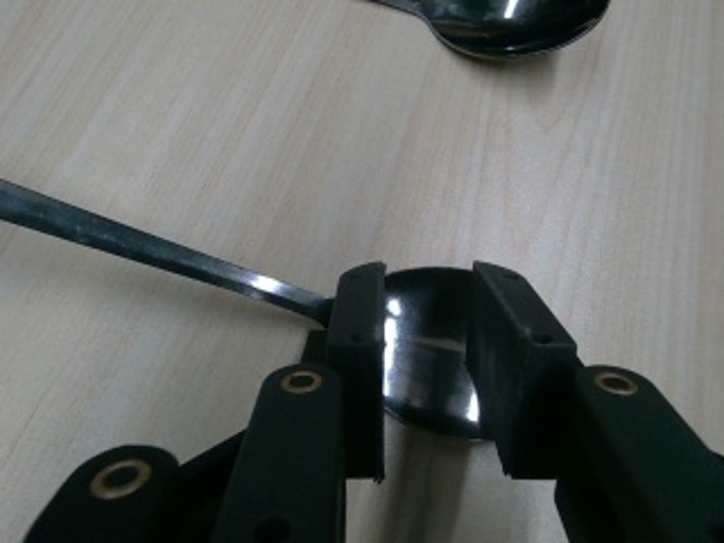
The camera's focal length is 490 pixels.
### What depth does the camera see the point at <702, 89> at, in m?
Roughly 0.149 m.

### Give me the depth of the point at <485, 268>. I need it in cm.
Roughly 9.3 cm.

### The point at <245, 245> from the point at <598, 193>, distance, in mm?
Roughly 96 mm.

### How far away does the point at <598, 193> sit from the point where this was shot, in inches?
Roughly 5.2 in.

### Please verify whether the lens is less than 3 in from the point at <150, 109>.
No.

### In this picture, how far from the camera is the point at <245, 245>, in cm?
Roughly 12.3 cm.

